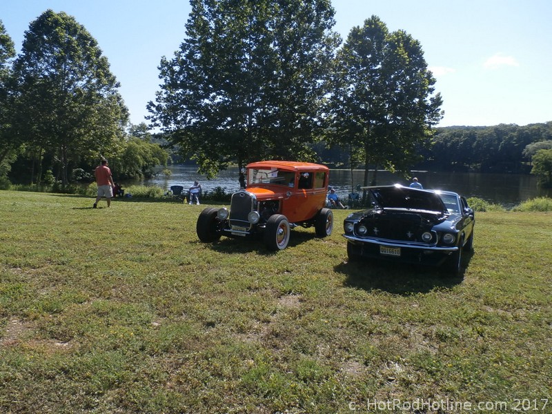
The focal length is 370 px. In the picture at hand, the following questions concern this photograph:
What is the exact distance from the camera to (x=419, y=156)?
2689 cm

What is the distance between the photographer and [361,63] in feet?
88.3

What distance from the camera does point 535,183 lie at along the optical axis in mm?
66000

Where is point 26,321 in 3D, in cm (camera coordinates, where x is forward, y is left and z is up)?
(418, 280, -129)

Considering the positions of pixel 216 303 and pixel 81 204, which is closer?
pixel 216 303

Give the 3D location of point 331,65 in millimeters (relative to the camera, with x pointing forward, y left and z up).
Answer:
(26828, -4001, 10214)

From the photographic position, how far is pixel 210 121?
25.1m

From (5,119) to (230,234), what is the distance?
2775 cm

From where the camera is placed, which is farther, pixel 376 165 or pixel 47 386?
pixel 376 165

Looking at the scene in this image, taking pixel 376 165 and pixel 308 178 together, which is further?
pixel 376 165

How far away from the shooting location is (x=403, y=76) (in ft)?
86.9

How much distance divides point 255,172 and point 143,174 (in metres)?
70.1

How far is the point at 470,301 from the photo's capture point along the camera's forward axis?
206 inches

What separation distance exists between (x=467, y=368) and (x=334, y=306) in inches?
69.3

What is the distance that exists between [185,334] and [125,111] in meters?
37.4

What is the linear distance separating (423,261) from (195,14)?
2569 cm

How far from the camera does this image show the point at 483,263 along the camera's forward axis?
7.38 meters

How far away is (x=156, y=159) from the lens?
69.4 meters

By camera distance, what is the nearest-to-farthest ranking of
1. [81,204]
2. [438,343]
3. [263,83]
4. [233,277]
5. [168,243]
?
[438,343]
[233,277]
[168,243]
[81,204]
[263,83]

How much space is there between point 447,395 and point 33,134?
31.8 m

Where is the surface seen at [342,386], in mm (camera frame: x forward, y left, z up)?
(3180, -568, -1535)

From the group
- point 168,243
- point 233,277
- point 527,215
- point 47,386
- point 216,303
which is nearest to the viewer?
point 47,386

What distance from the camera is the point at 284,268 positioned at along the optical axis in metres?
6.63
